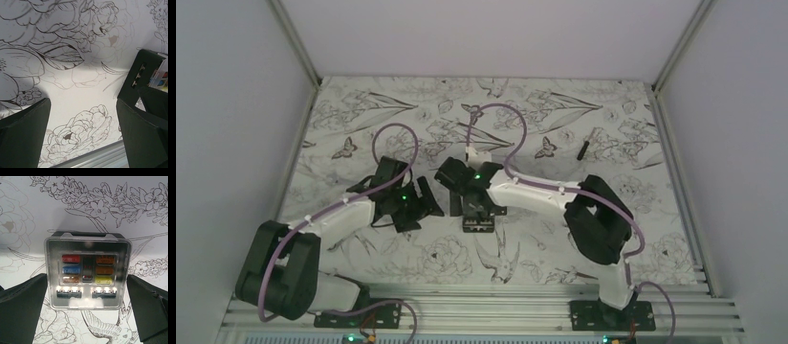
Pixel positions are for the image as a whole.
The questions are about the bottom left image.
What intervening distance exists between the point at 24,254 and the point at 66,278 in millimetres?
71

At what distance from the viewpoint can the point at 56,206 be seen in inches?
6.06

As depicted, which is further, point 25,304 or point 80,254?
point 80,254

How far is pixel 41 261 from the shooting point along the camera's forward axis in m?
0.182

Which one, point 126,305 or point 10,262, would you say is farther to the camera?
point 126,305

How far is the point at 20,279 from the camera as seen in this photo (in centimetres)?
19.3

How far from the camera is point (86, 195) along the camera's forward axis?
0.488 ft

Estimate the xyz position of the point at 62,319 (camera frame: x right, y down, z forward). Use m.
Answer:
(-0.034, 0.097, 0.222)

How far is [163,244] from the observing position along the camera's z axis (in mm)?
168

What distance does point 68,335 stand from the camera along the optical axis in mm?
236

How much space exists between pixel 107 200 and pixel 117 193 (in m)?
0.012

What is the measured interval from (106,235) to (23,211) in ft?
0.321

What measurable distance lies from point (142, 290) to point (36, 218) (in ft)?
0.444

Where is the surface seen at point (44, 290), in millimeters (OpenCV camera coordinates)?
(-40, 31, 140)

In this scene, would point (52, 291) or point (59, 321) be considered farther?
point (59, 321)

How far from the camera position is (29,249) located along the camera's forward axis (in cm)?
17.5

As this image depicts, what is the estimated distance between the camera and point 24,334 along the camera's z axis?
98mm

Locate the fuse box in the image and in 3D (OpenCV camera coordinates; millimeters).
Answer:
(87,265), at (4, 5, 140)
